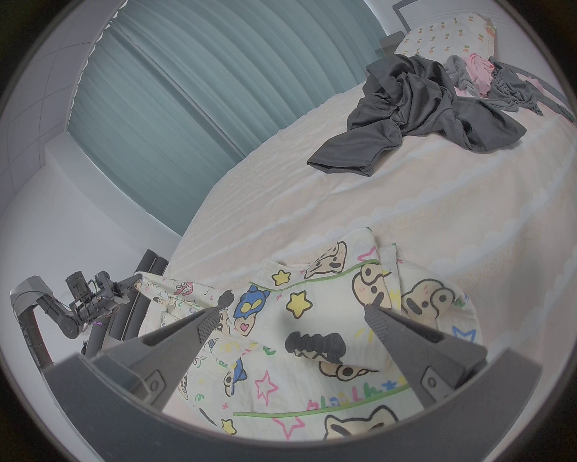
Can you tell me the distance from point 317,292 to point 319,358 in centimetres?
5.0

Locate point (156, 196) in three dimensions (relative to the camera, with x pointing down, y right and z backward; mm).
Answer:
(-457, -1706, -1608)

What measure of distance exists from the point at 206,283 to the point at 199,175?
62.43 inches

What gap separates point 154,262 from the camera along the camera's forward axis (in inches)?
64.24

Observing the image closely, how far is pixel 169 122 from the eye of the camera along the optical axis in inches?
41.08

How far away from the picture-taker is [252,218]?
0.352m

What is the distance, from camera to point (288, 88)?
0.952 metres

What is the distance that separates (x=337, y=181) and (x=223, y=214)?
42.3 cm

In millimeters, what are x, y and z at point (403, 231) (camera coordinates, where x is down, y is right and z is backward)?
(0, 111, -129)

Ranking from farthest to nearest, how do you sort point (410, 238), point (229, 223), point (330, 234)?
point (229, 223)
point (330, 234)
point (410, 238)

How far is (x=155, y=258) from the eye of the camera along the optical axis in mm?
1668

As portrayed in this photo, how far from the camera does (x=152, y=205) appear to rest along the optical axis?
1.685 meters

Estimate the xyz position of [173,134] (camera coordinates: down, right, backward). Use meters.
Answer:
(-0.934, -1.106, -1.136)

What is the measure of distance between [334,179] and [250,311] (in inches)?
8.90

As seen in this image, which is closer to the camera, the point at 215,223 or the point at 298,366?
the point at 298,366

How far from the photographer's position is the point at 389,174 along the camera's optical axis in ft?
0.582

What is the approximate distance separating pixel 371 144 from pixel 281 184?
0.220 m

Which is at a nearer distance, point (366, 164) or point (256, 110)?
point (366, 164)

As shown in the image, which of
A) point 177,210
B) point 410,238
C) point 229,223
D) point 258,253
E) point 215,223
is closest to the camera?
point 410,238

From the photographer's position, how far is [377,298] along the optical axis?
0.293 feet

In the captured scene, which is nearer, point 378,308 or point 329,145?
point 378,308

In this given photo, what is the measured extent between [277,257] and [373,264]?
5.38 inches

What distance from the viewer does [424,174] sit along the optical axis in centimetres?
14.2
